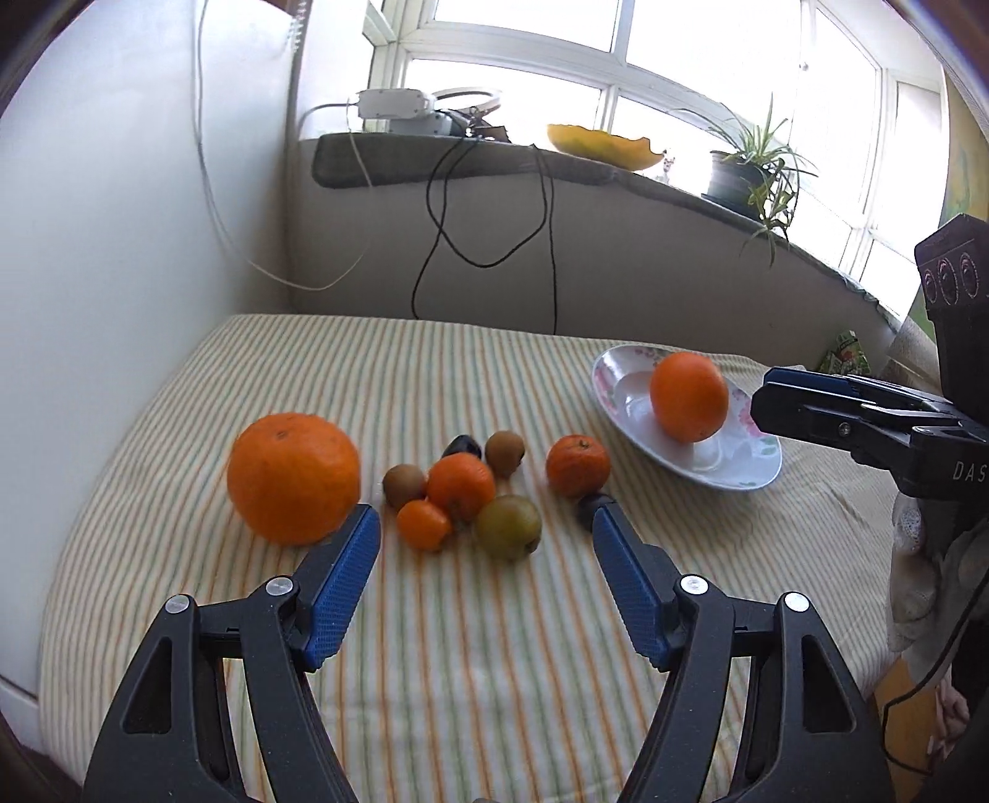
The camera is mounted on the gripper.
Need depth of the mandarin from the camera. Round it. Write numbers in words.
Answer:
Twenty-one centimetres.
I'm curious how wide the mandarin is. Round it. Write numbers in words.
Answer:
Four centimetres.
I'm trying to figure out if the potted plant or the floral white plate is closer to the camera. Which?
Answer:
The floral white plate.
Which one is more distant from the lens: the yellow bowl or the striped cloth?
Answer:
The yellow bowl.
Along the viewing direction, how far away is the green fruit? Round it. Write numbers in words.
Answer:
Eighteen centimetres.
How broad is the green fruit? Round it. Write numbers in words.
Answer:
Three centimetres.
